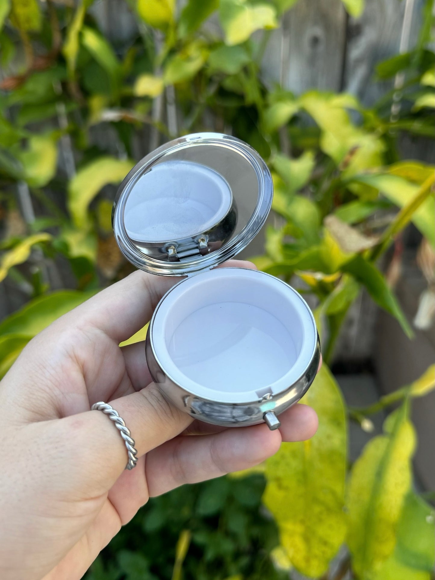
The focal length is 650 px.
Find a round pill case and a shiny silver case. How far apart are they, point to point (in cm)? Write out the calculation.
Round pill case: pixel (209, 307), depth ≈ 20.1 cm
Shiny silver case: pixel (200, 265), depth ≈ 20.1 cm
Offset in the image plane ≈ 1.3 cm
Depth offset = 20.1 − 20.1 = 0.0 cm
Total distance = √(offset in the image plane² + depth offset²) = √(1.3² + 0.0²) = 1.3 cm
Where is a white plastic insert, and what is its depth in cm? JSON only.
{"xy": [233, 335], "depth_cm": 19.7}
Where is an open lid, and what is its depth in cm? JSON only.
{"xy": [192, 205], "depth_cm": 20.0}
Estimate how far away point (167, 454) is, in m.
0.21
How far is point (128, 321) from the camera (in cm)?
20.4
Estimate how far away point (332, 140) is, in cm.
27.0
